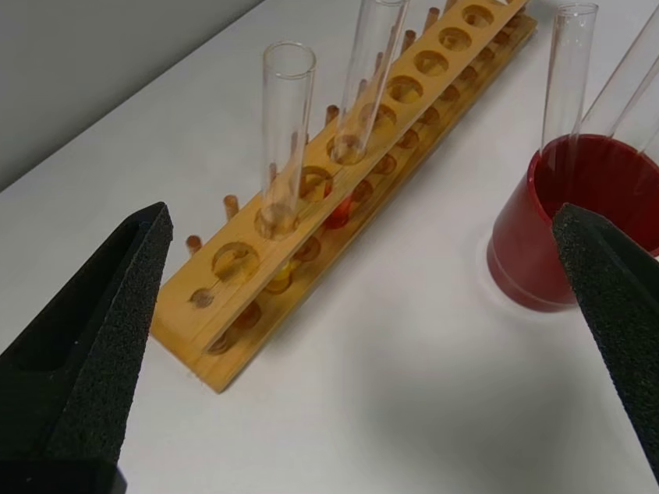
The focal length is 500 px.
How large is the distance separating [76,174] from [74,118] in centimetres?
4.7

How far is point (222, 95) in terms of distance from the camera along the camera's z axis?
1.322 feet

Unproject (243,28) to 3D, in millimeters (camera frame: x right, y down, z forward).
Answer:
(-76, -194, 440)

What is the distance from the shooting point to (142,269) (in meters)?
0.104

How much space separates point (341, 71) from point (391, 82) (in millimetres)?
132

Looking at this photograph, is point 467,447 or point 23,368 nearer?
point 23,368

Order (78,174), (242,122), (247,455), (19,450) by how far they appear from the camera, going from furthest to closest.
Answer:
(242,122), (78,174), (247,455), (19,450)

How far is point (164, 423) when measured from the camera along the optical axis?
0.938 feet

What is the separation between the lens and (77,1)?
0.321m

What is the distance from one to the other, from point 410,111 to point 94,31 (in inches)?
9.03

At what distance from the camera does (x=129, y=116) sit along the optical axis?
15.25 inches

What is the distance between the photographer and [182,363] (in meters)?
0.297

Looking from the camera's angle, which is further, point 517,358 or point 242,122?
point 242,122

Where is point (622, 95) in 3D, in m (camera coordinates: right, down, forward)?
(0.153, -0.079, 0.261)

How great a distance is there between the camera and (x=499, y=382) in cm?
30.6

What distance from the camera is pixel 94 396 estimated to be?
0.080 metres

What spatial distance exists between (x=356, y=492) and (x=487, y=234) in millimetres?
189

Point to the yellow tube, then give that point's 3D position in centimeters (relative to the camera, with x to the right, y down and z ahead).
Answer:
(285,131), at (-1.6, -4.3, 18.5)
